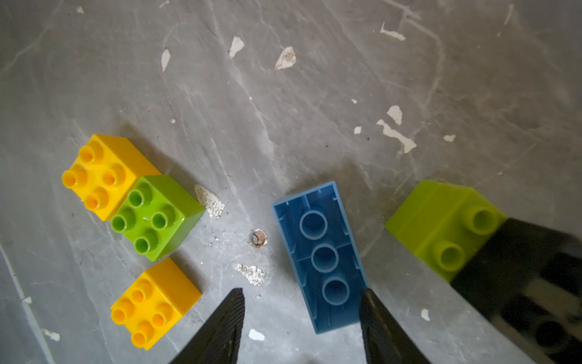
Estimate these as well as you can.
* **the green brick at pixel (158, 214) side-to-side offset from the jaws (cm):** 7 to the left
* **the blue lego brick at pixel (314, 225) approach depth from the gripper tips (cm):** 3
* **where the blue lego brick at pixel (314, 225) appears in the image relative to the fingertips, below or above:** above
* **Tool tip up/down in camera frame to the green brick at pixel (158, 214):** up
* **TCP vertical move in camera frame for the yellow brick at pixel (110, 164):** up
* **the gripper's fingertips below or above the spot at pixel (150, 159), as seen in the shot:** below
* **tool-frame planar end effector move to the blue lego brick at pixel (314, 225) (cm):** 1 to the right; 2 up
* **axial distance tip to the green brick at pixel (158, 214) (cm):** 2
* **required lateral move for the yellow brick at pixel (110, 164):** left
